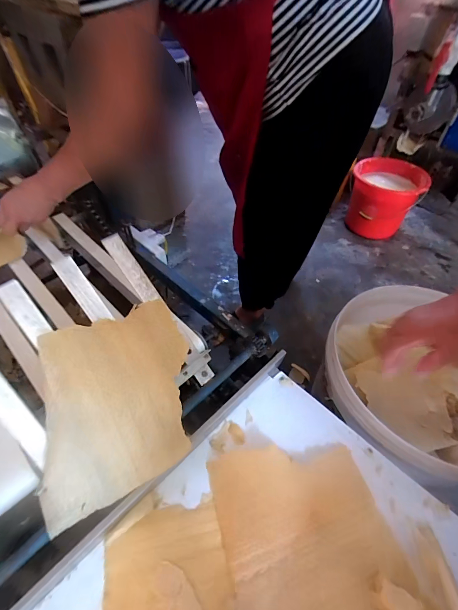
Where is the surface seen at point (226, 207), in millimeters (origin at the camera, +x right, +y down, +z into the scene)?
(-16, -594, 1828)

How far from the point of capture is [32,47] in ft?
2.30

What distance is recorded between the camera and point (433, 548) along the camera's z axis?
1.537 ft

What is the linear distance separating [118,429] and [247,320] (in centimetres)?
77.4

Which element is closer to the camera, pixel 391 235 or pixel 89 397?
pixel 89 397

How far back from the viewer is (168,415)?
46.6 centimetres

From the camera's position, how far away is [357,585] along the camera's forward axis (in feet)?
1.46

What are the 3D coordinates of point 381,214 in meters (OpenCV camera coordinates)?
(0.748, -0.443, 1.476)

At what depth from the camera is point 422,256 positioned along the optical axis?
1.44 meters

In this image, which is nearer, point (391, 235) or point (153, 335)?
point (153, 335)

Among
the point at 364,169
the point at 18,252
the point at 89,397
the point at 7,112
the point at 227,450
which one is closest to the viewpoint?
the point at 89,397

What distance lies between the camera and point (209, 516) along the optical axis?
1.640 feet

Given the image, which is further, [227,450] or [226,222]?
[226,222]

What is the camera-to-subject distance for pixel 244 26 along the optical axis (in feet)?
1.69

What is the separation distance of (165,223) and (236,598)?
92.7 centimetres

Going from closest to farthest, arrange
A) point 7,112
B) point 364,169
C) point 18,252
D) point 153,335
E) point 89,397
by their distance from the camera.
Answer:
point 89,397
point 153,335
point 18,252
point 7,112
point 364,169

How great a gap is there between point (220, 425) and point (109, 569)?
0.875ft

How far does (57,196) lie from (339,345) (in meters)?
0.68

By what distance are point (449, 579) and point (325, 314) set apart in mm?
824

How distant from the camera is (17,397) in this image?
400 millimetres

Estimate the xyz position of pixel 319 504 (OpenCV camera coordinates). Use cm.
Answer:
(15.1, 33.4, 50.4)

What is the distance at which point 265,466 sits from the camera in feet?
1.76

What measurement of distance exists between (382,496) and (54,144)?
1132mm
